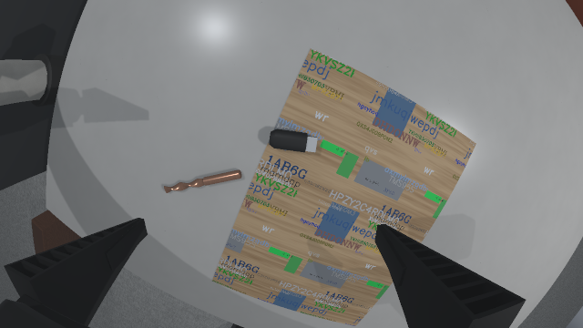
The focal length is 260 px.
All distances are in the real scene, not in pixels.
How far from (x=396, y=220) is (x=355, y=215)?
6.1 centimetres

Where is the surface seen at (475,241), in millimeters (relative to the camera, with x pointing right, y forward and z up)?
(302, 334, -128)

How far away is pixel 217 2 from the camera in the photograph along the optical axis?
0.26 meters

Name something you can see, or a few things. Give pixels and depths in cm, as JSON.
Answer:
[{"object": "plug", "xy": [292, 140], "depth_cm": 28.1}]

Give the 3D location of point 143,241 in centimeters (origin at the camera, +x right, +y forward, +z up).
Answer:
(-23.3, 34.4, -12.2)

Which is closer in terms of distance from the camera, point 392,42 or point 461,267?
point 461,267

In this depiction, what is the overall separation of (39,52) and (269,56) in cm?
46.0

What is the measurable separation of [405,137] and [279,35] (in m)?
0.19

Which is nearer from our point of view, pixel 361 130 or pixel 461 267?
pixel 461 267

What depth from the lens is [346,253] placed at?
33.7 cm

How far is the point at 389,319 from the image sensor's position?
376mm

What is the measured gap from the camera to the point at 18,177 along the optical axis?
0.33 meters

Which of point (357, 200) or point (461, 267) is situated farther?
point (357, 200)

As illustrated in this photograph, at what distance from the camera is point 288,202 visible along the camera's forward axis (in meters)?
0.32

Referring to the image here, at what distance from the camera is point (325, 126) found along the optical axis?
29.4cm

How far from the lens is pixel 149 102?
0.29m

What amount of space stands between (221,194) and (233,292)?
170 mm

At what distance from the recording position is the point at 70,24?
32.5 cm
